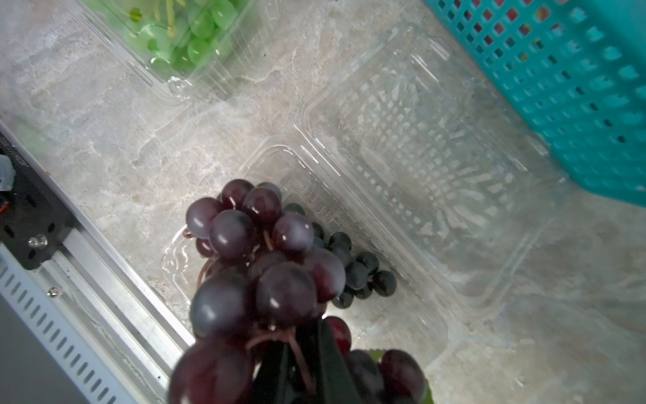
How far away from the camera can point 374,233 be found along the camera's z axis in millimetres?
203

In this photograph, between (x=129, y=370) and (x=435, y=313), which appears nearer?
(x=435, y=313)

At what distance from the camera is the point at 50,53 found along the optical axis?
0.785ft

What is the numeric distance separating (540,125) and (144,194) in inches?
13.78

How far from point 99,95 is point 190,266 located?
7.46 inches

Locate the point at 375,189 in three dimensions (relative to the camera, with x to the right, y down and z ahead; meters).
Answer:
(0.059, -0.011, 0.202)

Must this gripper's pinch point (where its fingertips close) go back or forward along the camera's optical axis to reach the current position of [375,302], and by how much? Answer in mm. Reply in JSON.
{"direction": "forward", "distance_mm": 108}

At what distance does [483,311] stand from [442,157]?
12.7 cm

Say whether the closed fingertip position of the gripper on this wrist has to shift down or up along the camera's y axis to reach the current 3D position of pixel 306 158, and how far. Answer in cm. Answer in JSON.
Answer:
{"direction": "up", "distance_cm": 8.8}

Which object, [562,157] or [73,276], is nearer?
[562,157]

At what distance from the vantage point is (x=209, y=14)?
0.174 meters

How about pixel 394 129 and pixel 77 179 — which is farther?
pixel 77 179

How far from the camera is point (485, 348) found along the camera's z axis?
193mm

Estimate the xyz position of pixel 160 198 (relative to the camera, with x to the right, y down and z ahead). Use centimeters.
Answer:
(-14.7, -0.4, 22.5)

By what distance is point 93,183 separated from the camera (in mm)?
233

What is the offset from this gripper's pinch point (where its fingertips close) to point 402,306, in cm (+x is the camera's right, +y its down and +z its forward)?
(8.2, 3.5, 10.5)

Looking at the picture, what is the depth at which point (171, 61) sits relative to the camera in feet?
0.598

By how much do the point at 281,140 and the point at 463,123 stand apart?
0.160 meters

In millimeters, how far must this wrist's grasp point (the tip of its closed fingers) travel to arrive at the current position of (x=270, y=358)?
27

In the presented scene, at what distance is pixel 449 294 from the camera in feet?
0.644

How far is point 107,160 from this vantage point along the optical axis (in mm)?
231

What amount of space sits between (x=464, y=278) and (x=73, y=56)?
0.432 metres

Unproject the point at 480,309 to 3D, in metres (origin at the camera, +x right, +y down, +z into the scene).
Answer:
(0.146, 0.085, 0.194)

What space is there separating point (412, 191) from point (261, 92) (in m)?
0.161

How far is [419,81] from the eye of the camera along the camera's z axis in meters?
0.198
